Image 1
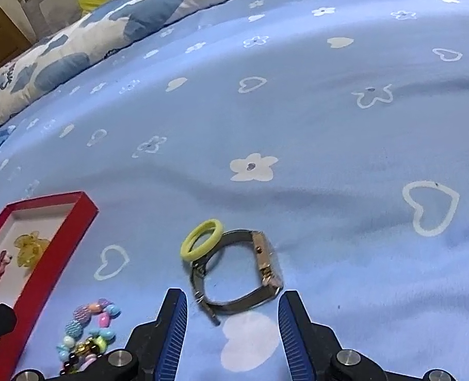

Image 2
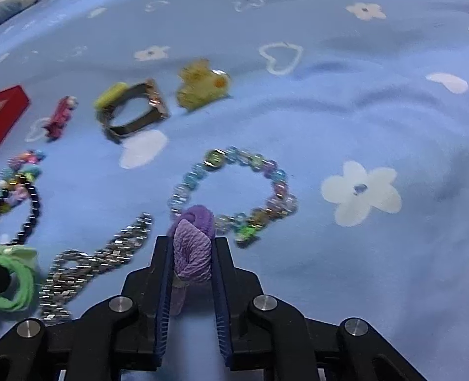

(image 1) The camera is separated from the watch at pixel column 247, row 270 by 19.6 cm.
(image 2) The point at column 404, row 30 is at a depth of 23.7 cm.
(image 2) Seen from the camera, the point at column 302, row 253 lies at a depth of 14.0 cm.
